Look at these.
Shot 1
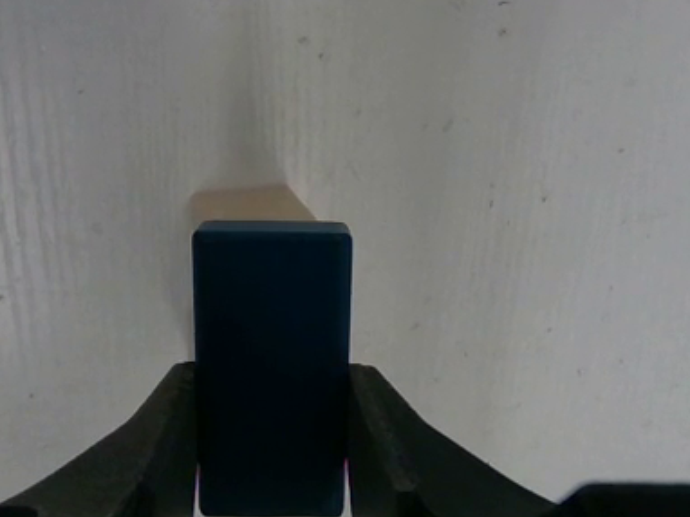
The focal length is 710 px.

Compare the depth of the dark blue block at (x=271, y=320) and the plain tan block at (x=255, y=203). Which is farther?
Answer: plain tan block
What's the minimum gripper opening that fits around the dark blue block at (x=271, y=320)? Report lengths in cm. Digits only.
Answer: 2.9
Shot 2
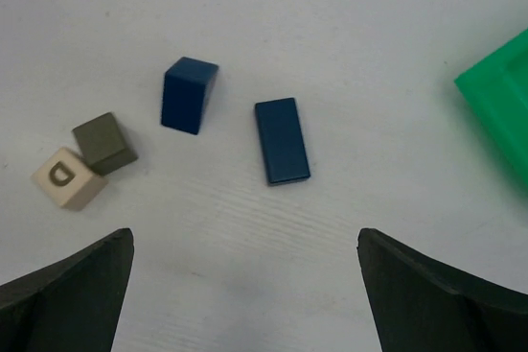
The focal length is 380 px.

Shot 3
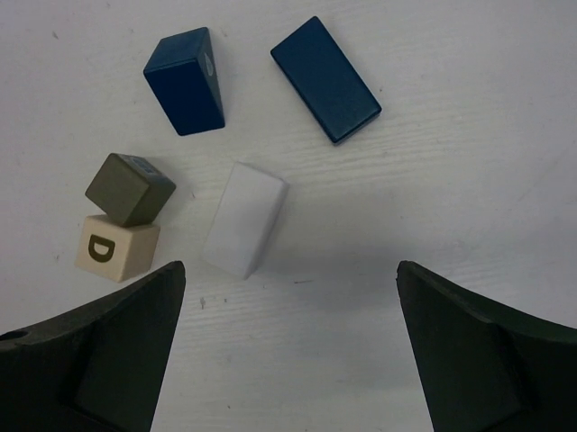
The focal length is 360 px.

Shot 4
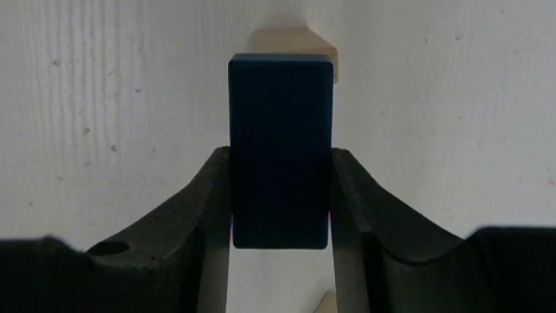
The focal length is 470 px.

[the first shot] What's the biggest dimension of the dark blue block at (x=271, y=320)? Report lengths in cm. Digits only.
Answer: 5.8
